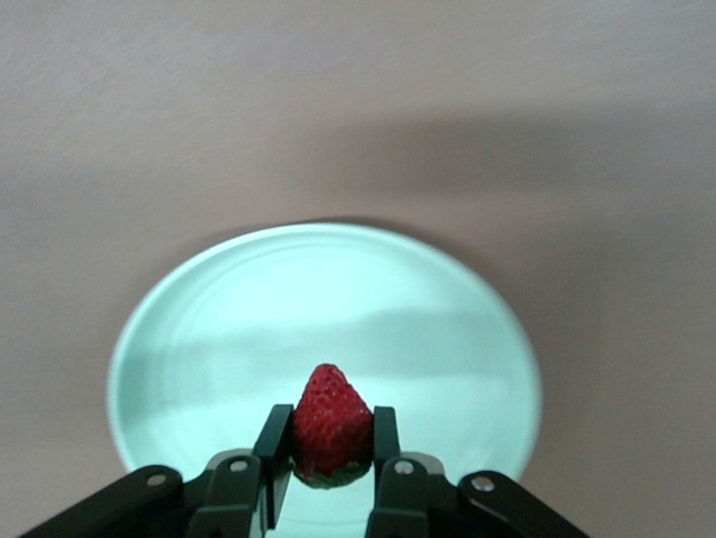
**Question:** How far from the spot at (x=450, y=135) is the plate at (x=216, y=343)? A rough figure will do.
**Answer:** The distance is about 145 mm.

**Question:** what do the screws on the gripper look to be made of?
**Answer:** Silvery metal

**Question:** How far back from the spot at (x=450, y=135) is the spot at (x=603, y=425) along the optical axis? A rough figure will do.
**Answer:** by 54 mm

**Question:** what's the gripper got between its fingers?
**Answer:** It's holding a red strawberry.

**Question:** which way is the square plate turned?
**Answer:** The plate isn't square, it's round.

